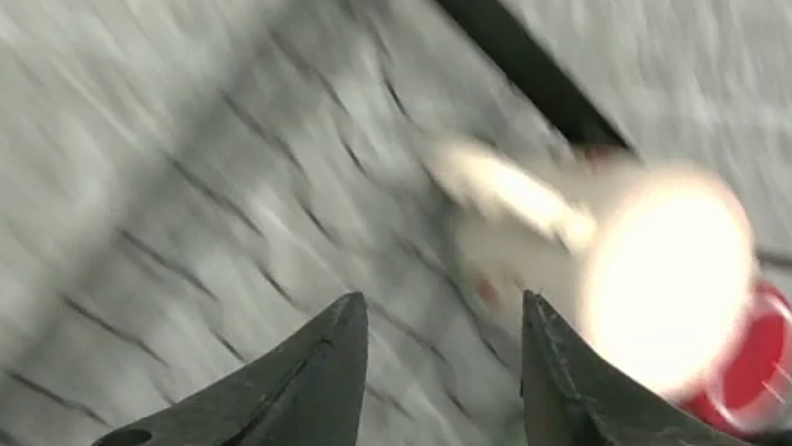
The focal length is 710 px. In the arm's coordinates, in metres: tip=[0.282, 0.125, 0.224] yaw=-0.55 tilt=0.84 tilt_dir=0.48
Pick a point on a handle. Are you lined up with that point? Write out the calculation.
Handle: at (482, 180)
Where the gripper would land, going straight down: (230, 194)
Gap right in the picture ≈ 0.078 m
Gap up in the picture ≈ 0.013 m
Picture right, in the arm's axes = (cos(yaw), sin(yaw)) = (cos(-0.55), sin(-0.55)) = (0.853, -0.523)
Picture up, in the arm's axes = (-sin(yaw), cos(yaw)) = (0.523, 0.853)
Move = gap right × picture right + gap up × picture up = 0.078 × (0.853, -0.523) + 0.013 × (0.523, 0.853) = (0.073, -0.030) m
New position = tip + move = (0.282, 0.125) + (0.073, -0.030) = (0.355, 0.095) m
Distance to move = √(0.073² + (-0.030)²) = 0.079 m
Lined up (within 0.02 m)? 0.079 ≥ 0.02, so no
